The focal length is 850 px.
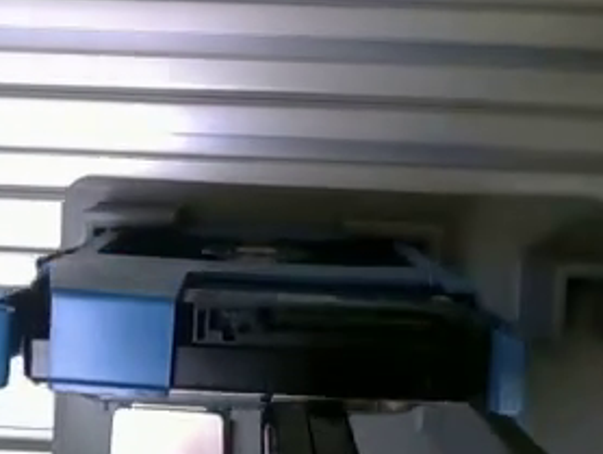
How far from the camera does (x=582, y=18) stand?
13.11 inches

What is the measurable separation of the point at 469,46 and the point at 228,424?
0.564 feet

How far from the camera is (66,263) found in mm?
198

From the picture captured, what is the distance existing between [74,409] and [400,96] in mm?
176

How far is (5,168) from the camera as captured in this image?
329 millimetres

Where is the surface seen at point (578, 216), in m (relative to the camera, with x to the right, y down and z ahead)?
(0.107, -0.005, 0.338)

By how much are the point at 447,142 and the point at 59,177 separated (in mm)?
153

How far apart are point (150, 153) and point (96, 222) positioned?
49mm

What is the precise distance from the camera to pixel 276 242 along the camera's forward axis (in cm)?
30.0

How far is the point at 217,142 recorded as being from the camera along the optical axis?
0.33 m

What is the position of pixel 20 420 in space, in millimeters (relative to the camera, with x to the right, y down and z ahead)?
(-113, 77, 338)

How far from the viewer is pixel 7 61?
0.33 meters

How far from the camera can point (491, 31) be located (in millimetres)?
332

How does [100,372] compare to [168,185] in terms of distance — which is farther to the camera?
[168,185]

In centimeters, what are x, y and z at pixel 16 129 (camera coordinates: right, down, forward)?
(-11.3, -3.9, 32.8)

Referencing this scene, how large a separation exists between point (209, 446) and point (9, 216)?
0.389 ft

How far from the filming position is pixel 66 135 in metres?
0.33

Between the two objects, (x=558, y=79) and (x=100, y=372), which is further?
(x=558, y=79)

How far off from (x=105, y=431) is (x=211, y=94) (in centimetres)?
13.7

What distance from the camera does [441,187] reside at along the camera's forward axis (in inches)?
13.26
